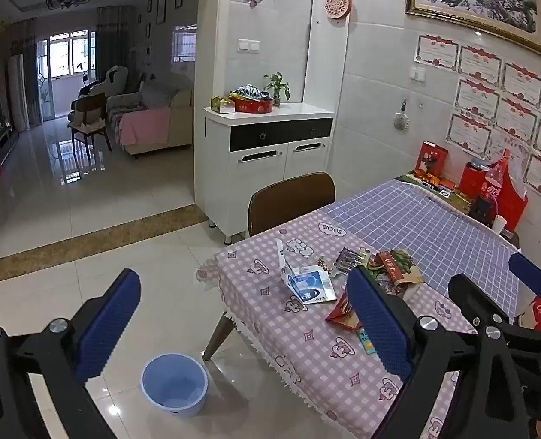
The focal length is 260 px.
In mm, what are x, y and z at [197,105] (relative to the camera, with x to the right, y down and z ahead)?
(-507, -806, 1697)

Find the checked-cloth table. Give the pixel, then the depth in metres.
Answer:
[311, 342], 0.520 metres

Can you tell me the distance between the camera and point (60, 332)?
6.1 centimetres

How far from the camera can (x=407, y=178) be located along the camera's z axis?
1.30 metres

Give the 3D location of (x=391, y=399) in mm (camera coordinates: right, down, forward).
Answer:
(256, 371, 405)

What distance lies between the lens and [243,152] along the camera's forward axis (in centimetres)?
149.7

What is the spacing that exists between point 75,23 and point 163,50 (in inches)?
117.62

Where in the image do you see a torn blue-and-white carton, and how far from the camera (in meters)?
(306,282), 0.662 meters

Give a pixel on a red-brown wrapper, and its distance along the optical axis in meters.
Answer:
[343, 310], 0.542 meters

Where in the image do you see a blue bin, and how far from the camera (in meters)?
(175, 383), 0.926 meters

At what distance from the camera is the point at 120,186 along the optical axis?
2.30 metres

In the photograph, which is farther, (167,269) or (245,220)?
(245,220)

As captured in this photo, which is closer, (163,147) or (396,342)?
(396,342)

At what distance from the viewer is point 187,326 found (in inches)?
49.28

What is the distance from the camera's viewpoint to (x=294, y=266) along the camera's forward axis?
2.336 ft

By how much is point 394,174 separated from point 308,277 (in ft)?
4.25

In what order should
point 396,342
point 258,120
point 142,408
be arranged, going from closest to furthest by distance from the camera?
point 396,342 → point 142,408 → point 258,120

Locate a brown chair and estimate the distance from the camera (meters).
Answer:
(291,199), 0.952 meters

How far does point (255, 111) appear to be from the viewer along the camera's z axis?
1.47 m

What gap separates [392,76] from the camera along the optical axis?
1.40 m

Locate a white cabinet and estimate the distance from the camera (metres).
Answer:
(267, 150), 1.609 metres

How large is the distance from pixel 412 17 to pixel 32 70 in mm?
6538

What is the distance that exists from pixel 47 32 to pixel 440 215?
22.989ft
